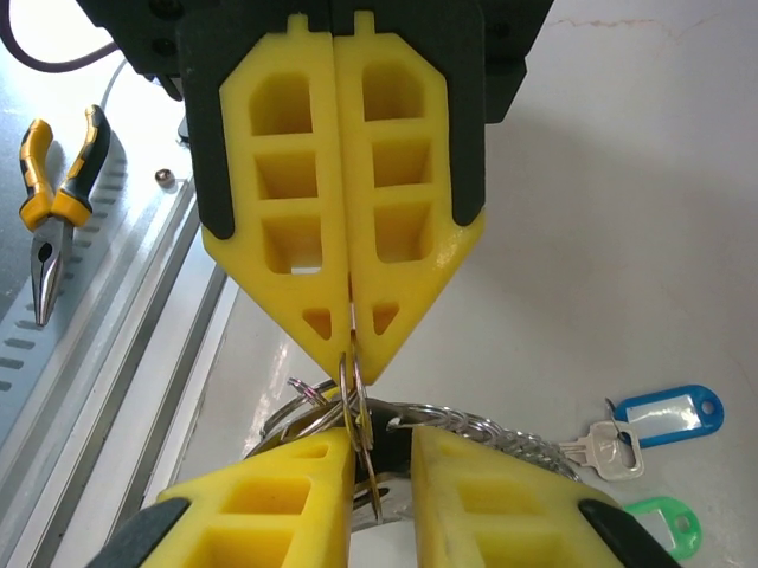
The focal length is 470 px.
Input: Would the horizontal pixel coordinate of the centre be larger than that of the silver key seen at (598,450)?
Output: no
Input: Hit the silver key seen at (598,450) sideways toward the farthest side edge of the frame. Which way is that, right or left?
Output: left
